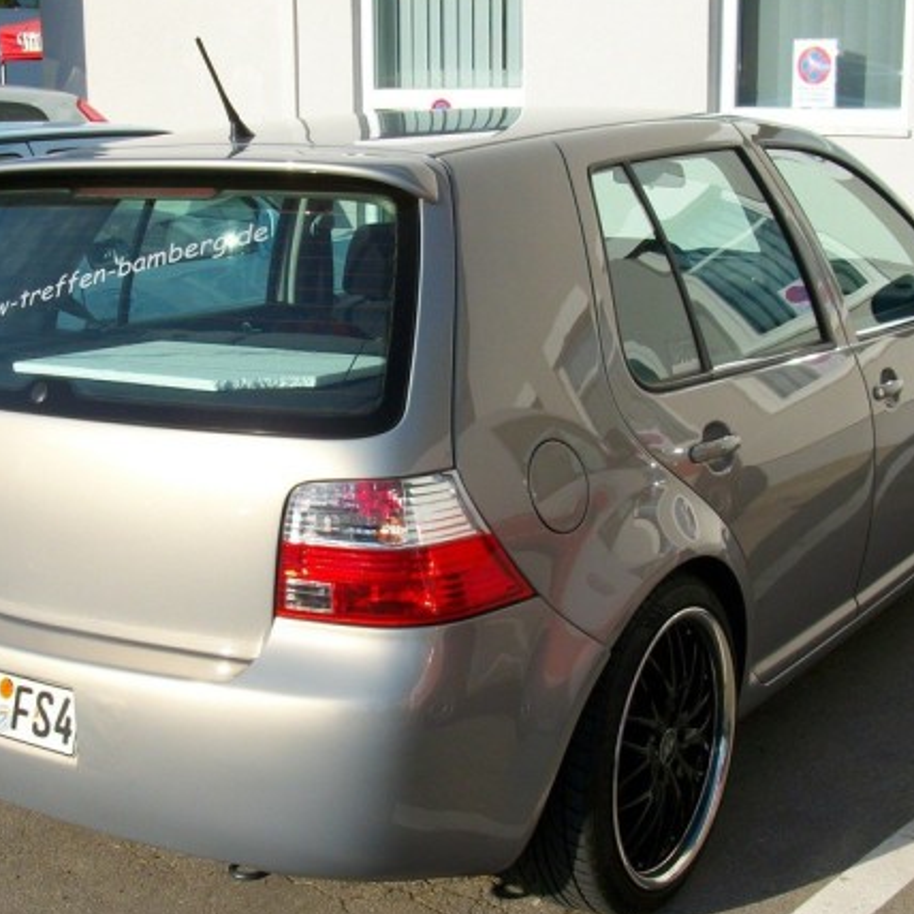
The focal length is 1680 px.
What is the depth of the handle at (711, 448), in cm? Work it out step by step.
Edges: (688, 457), (741, 443)
Physical size ~ 9.7 cm
Size in pixels = sqrt((741 - 688)**2 + (457 - 443)**2) = 55 px
Depth = focal length * physical size / size in pixels = 1680 * 9.7 / 55 = 296.3 cm
